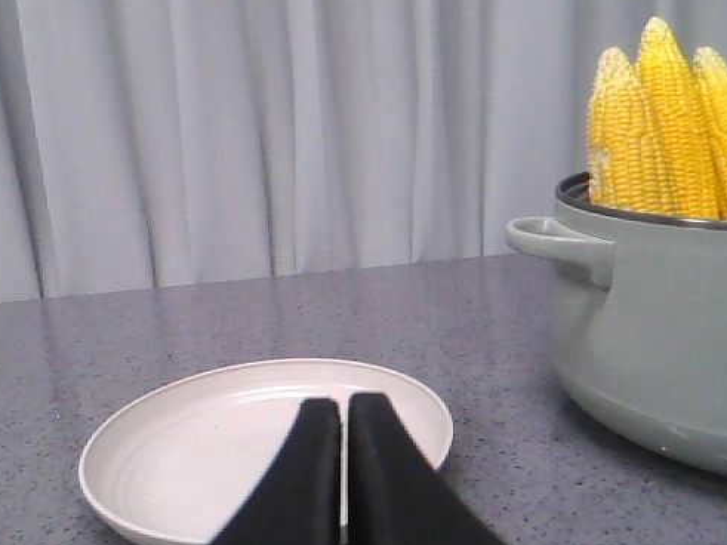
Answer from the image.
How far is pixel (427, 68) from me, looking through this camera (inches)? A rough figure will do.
Its depth is about 30 in.
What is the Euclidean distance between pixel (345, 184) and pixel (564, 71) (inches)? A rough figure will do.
Best guess: 10 in.
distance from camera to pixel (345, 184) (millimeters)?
Estimated at 804 mm.
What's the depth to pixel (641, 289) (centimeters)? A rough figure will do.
About 36 cm from the camera.
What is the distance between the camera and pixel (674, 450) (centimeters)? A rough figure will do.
36 cm or so.
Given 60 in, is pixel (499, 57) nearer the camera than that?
Yes.
